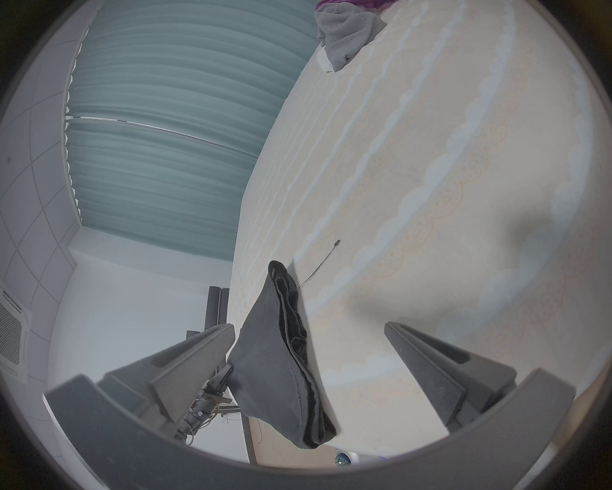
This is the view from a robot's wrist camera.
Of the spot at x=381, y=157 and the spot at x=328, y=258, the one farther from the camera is the spot at x=328, y=258.
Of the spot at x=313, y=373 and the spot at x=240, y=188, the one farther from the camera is the spot at x=240, y=188.
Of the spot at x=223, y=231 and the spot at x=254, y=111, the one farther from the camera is the spot at x=223, y=231.
